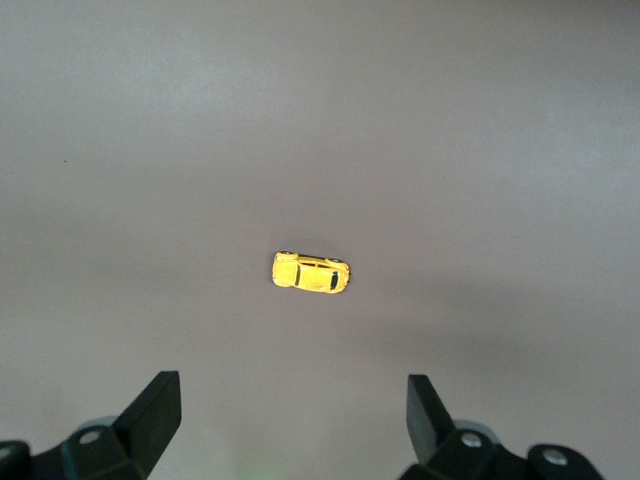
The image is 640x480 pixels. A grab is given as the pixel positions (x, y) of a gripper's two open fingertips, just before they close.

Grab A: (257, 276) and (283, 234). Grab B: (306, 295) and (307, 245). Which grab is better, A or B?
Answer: B

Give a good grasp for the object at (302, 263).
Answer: [[312, 297], [314, 244]]

